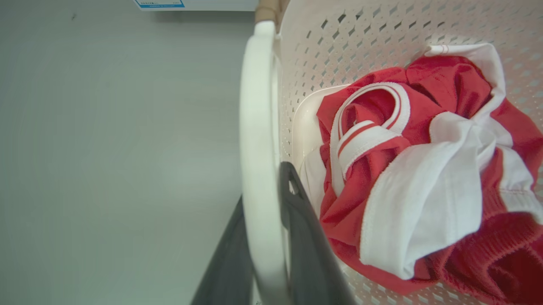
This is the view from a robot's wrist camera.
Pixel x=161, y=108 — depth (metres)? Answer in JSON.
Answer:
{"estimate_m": 0.237}
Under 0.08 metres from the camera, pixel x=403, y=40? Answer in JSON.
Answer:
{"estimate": false}
